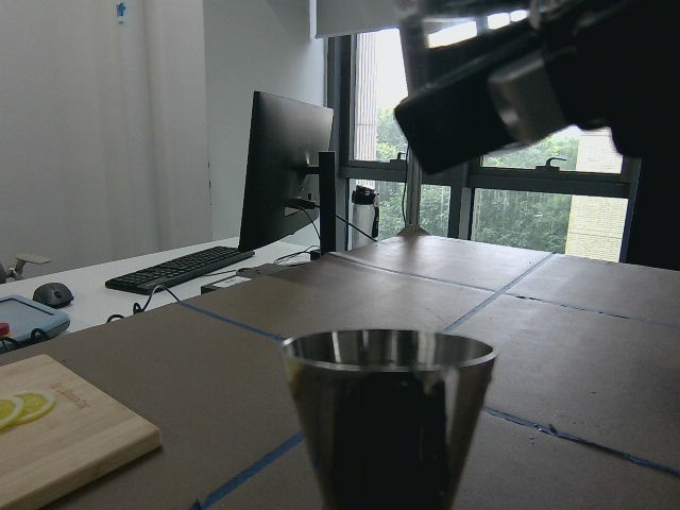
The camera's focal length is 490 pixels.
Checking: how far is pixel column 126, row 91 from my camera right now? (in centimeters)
237 cm
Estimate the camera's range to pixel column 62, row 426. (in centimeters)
43 cm
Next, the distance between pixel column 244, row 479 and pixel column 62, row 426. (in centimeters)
17 cm
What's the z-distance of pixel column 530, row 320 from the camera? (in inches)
30 in
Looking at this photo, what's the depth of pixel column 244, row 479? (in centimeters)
40 cm
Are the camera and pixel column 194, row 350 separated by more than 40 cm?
yes
